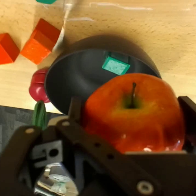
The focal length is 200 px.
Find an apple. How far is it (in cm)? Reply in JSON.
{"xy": [136, 120], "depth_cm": 12.4}
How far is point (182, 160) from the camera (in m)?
0.090
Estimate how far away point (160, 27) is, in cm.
26.4
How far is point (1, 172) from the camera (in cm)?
8.1
